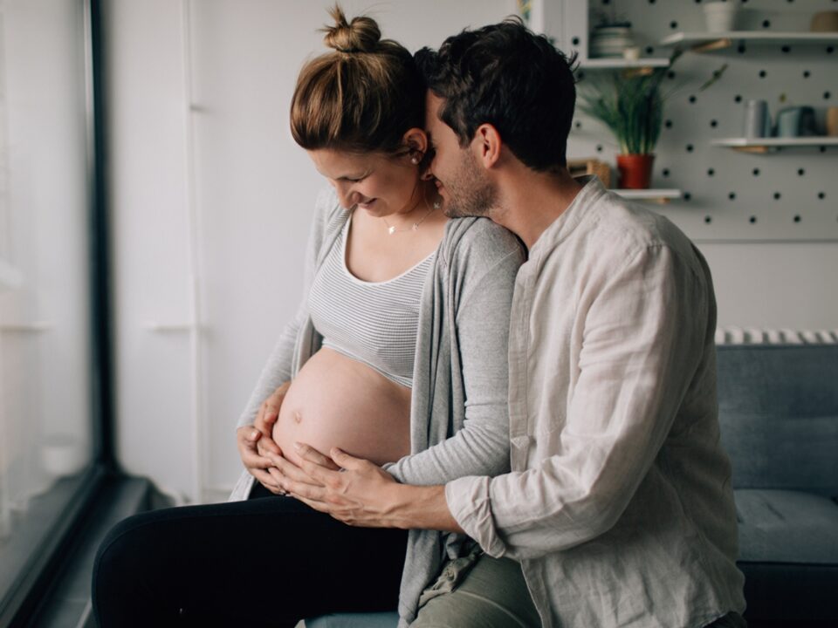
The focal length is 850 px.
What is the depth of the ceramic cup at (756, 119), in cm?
256.4
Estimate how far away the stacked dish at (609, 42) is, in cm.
252.5
